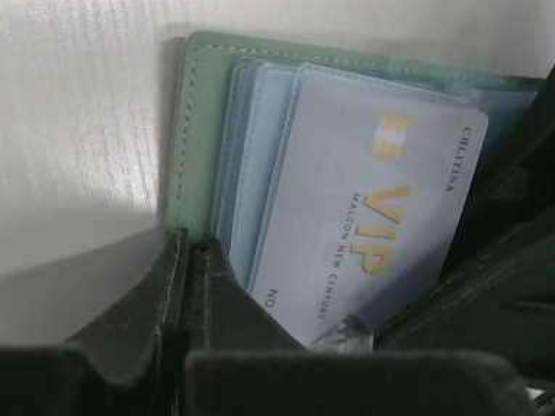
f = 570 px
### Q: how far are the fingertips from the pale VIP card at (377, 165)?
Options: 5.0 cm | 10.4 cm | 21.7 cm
5.0 cm

